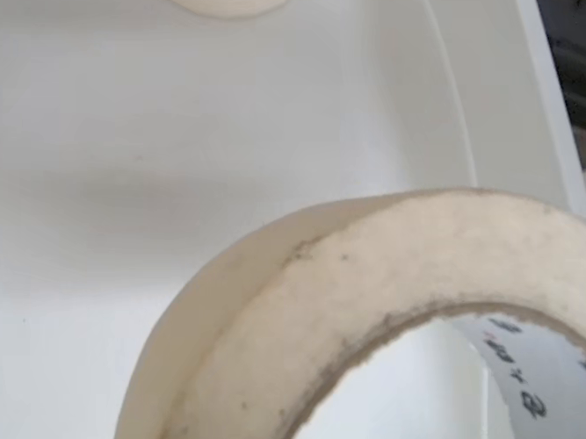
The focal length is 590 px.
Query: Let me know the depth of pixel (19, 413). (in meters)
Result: 0.241
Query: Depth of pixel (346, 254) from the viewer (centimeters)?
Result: 9.4
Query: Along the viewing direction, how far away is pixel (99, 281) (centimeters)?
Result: 26.2
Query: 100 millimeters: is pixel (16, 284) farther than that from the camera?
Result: Yep.
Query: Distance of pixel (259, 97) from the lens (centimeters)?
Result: 30.6
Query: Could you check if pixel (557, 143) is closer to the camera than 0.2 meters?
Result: Nope.
